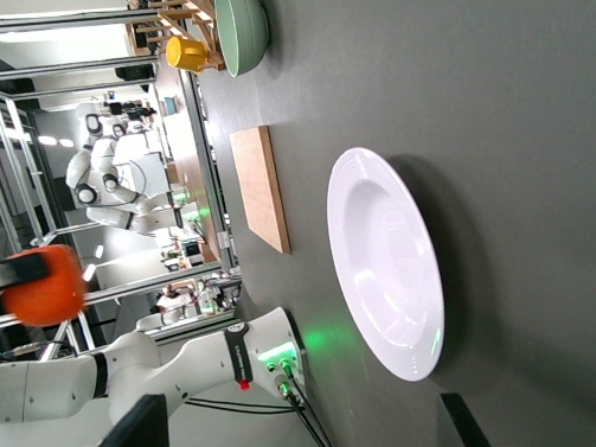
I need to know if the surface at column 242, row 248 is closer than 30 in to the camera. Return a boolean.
False
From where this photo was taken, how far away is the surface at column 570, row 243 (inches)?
9.7 in.
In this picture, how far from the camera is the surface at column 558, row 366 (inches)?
10.7 in.
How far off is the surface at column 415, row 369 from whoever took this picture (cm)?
39.0 cm.
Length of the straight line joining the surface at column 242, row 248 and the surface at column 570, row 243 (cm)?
127.2 cm.
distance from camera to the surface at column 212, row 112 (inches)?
56.0 in.
